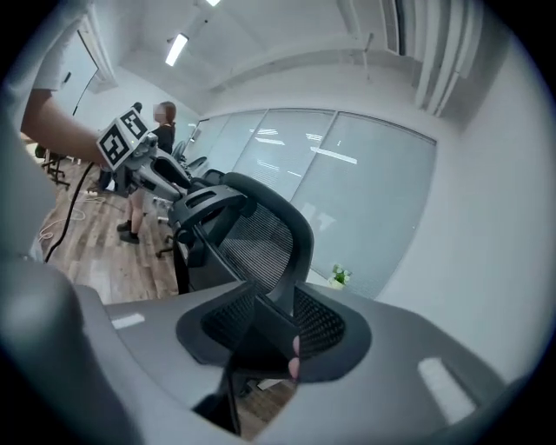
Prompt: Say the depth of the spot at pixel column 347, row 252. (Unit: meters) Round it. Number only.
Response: 1.0

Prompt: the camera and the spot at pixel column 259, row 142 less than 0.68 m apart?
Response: No

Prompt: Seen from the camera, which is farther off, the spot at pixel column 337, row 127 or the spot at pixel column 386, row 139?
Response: spot at pixel column 337, row 127

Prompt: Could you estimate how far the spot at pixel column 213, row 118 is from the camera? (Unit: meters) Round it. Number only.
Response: 2.7

